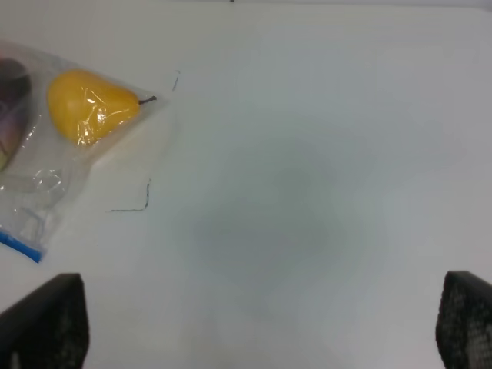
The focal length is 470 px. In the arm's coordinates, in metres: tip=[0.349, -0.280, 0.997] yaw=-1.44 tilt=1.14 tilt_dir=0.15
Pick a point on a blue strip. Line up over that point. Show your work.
Blue strip: pixel (8, 240)
Where the gripper would land: below the image
Error right in the image ≈ -0.227 m
Error up in the image ≈ 0.207 m
Image right, in the arm's axes = (cos(yaw), sin(yaw)) = (cos(-1.44), sin(-1.44)) = (0.130, -0.991)
Image up, in the arm's axes = (-sin(yaw), cos(yaw)) = (0.991, 0.130)
Move = error right · image right + error up · image up = -0.227 · (0.130, -0.991) + 0.207 · (0.991, 0.130) = (0.176, 0.252) m
Target = tip + move = (0.349, -0.280) + (0.176, 0.252) = (0.525, -0.028) m
Length of the move = √(0.176² + 0.252²) = 0.307 m
Lined up to begin with (within 0.02 m)? 0.307 ≥ 0.02, so no
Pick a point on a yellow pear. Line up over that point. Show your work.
Yellow pear: pixel (74, 108)
Where the gripper would land: below the image
Error right in the image ≈ -0.181 m
Error up in the image ≈ 0.341 m
Image right, in the arm's axes = (cos(yaw), sin(yaw)) = (cos(-1.44), sin(-1.44)) = (0.130, -0.991)
Image up, in the arm's axes = (-sin(yaw), cos(yaw)) = (0.991, 0.130)
Move = error right · image right + error up · image up = -0.181 · (0.130, -0.991) + 0.341 · (0.991, 0.130) = (0.314, 0.224) m
Target = tip + move = (0.349, -0.280) + (0.314, 0.224) = (0.663, -0.056) m
Length of the move = √(0.314² + 0.224²) = 0.386 m
Lined up to begin with (within 0.02 m)? 0.386 ≥ 0.02, so no
